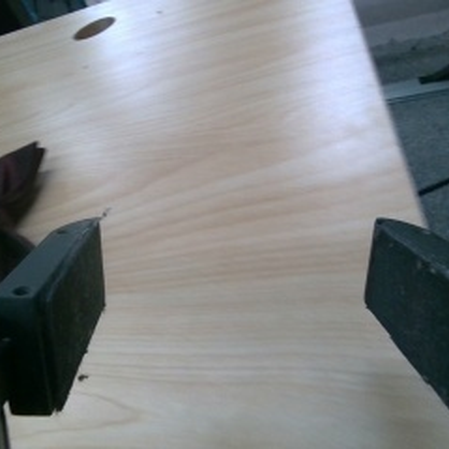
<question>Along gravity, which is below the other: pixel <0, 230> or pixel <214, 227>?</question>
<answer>Pixel <214, 227> is lower.</answer>
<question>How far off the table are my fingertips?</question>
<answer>I'd estimate 4.6 centimetres.</answer>
